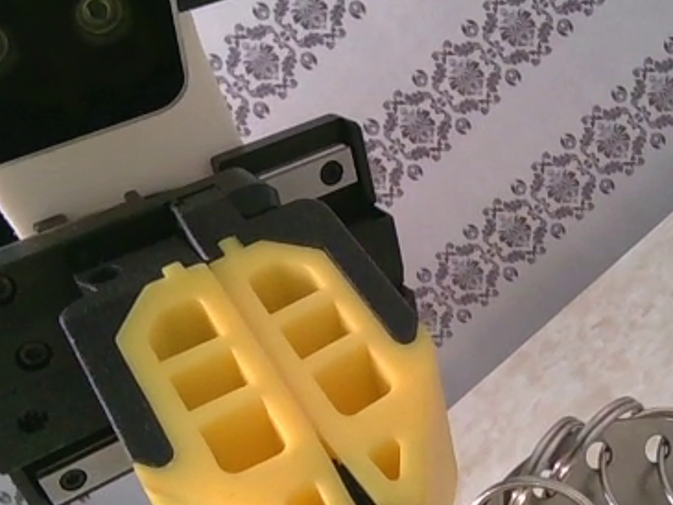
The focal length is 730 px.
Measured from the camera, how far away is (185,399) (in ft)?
0.38

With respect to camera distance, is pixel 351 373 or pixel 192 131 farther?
pixel 192 131

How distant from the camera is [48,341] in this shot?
0.14 meters

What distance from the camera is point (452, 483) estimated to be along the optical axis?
117 millimetres

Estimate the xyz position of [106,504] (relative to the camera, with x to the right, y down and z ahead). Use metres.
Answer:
(-0.242, 0.265, 0.756)

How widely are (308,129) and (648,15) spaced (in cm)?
56.7

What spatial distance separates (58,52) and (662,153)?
63.7cm

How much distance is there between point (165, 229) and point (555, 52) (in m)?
0.57

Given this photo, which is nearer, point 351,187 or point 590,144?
point 351,187

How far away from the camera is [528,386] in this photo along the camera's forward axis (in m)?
0.57

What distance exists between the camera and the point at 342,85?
0.66m

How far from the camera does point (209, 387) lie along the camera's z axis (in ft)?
0.39

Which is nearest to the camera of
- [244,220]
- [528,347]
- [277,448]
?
[277,448]

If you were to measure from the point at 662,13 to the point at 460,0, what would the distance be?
17.8 cm

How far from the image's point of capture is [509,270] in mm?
683

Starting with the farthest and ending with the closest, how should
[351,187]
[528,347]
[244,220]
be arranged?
[528,347]
[351,187]
[244,220]

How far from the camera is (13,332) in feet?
0.46

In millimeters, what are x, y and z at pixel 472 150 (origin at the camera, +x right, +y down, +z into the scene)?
(124, -92, 663)

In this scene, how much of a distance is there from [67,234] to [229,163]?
0.04 m

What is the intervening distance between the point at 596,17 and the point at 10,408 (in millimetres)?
618

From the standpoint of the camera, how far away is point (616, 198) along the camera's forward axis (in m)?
0.67

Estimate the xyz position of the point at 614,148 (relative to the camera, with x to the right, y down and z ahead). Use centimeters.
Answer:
(25.4, -9.5, 65.7)

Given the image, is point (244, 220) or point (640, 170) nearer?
point (244, 220)
